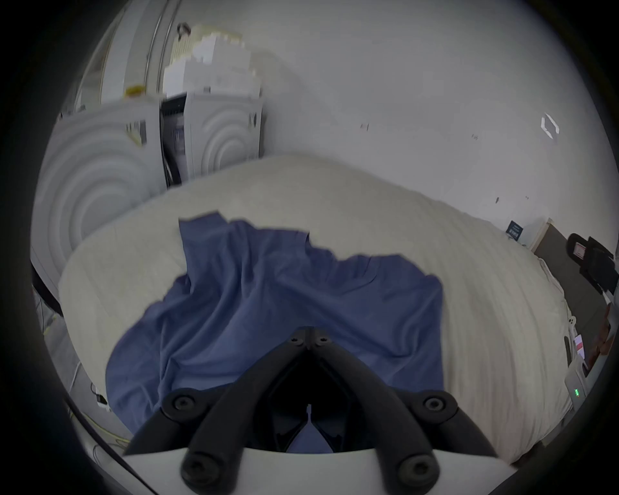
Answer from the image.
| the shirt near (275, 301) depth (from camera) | 0.213 m. |
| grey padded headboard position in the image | No grey padded headboard in view. |
